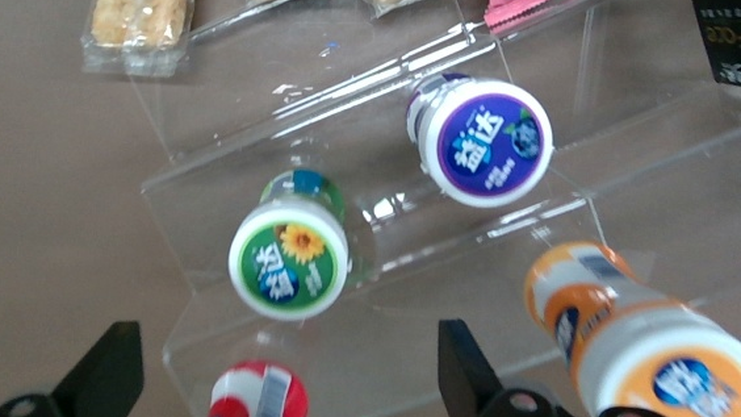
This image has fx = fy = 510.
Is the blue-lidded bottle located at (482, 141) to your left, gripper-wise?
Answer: nope
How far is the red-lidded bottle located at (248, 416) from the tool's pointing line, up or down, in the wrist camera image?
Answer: 3 in down
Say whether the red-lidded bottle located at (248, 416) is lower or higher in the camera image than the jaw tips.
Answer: lower
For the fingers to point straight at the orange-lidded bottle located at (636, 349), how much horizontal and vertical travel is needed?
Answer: 4 in right and 1 in down
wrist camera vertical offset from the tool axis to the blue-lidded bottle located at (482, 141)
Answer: 2 in up
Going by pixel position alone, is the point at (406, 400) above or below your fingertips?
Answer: below
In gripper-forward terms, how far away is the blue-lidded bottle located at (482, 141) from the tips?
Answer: 3 in
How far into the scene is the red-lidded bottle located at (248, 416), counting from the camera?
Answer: 9 in
